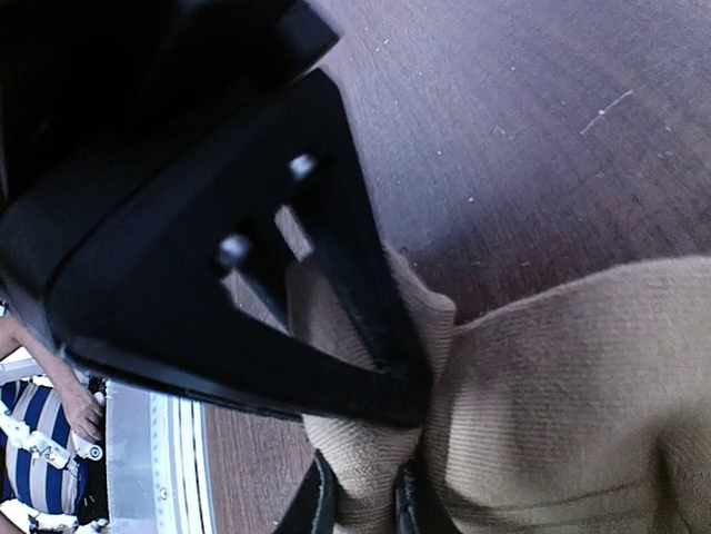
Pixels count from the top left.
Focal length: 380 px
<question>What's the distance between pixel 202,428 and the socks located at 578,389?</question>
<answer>About 8.2 in, straight-line.</answer>
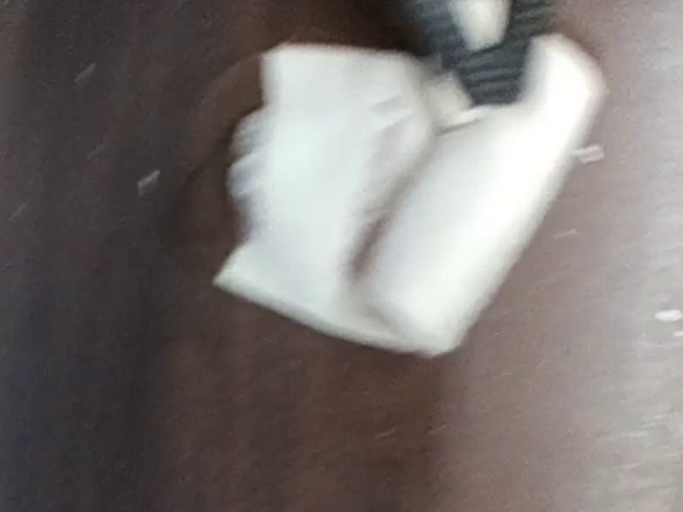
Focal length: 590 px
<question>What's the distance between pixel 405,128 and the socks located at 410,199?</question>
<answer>About 0.9 in, straight-line.</answer>
